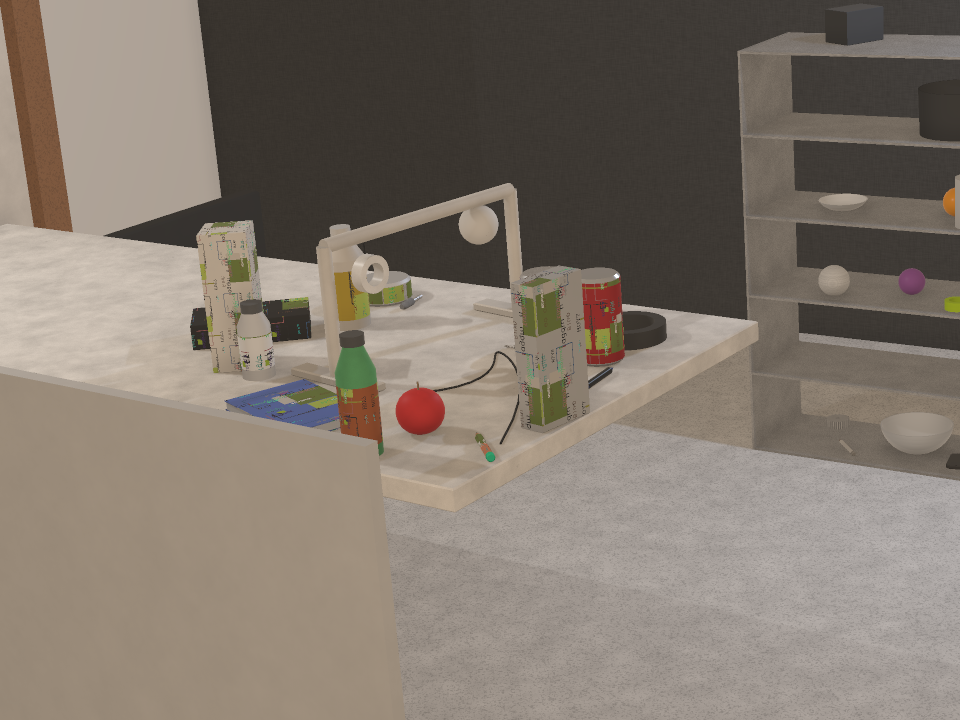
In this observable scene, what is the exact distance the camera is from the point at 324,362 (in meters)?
2.72

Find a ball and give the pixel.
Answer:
[478, 225]

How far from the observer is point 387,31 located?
5.62 metres

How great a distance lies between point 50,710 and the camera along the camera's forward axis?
8.474 feet

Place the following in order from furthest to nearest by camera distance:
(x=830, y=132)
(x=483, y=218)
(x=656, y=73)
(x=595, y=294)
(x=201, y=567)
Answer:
1. (x=656, y=73)
2. (x=830, y=132)
3. (x=483, y=218)
4. (x=595, y=294)
5. (x=201, y=567)

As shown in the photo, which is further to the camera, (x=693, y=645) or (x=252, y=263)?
(x=693, y=645)

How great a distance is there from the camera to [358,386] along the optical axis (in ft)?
7.58

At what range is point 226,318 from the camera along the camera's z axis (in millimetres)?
2688

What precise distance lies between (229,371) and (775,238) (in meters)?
1.92

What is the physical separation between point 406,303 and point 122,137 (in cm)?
307.1

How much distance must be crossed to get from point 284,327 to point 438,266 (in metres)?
2.96

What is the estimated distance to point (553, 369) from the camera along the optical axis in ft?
7.78

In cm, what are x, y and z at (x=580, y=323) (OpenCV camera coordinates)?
(12.4, -4.5, 239.5)

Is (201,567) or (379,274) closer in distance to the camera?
(201,567)

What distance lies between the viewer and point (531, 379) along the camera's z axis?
2.37 meters

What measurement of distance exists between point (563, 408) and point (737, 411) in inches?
89.18

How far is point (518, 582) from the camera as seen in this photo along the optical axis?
12.392ft

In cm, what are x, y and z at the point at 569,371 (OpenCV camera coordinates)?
(11.0, 1.4, 239.5)
